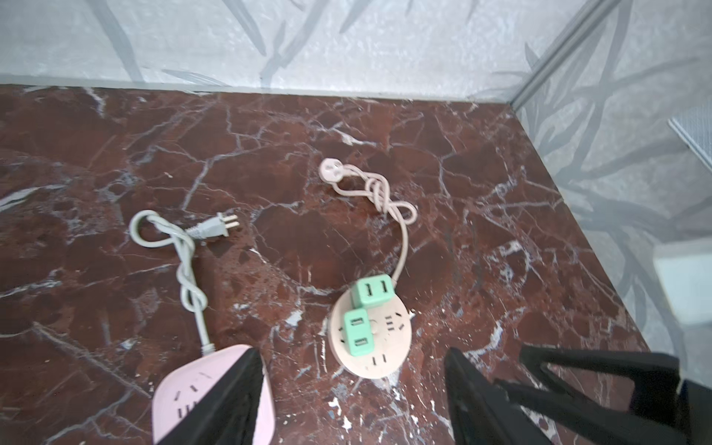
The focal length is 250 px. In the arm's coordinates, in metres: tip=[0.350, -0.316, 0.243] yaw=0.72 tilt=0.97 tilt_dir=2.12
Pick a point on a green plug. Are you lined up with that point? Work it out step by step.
Green plug: at (372, 291)
Where the gripper would land if it went straight down: (305, 363)
Offset right in the image ≈ 0.061 m
Offset up in the image ≈ 0.065 m
Image right, in the arm's axes = (cos(yaw), sin(yaw)) = (cos(0.72), sin(0.72)) = (0.752, 0.659)
Image up, in the arm's axes = (-sin(yaw), cos(yaw)) = (-0.659, 0.752)
Move = offset right × image right + offset up × image up = 0.061 × (0.752, 0.659) + 0.065 × (-0.659, 0.752) = (0.003, 0.089) m
Target = tip + move = (0.350, -0.316) + (0.003, 0.089) = (0.353, -0.227) m
Length of the move = √(0.003² + 0.089²) = 0.089 m
Lined up (within 0.02 m)? 0.089 ≥ 0.02, so no
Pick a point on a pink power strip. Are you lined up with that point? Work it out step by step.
Pink power strip: at (186, 385)
Where the gripper would land if it went straight down: (305, 363)
Offset right in the image ≈ -0.114 m
Offset up in the image ≈ -0.017 m
Image right, in the arm's axes = (cos(yaw), sin(yaw)) = (cos(0.72), sin(0.72)) = (0.752, 0.659)
Image up, in the arm's axes = (-sin(yaw), cos(yaw)) = (-0.659, 0.752)
Move = offset right × image right + offset up × image up = -0.114 × (0.752, 0.659) + (-0.017) × (-0.659, 0.752) = (-0.075, -0.088) m
Target = tip + move = (0.350, -0.316) + (-0.075, -0.088) = (0.275, -0.404) m
Length of the move = √((-0.075)² + (-0.088)²) = 0.116 m
Lined up (within 0.02 m)? 0.116 ≥ 0.02, so no
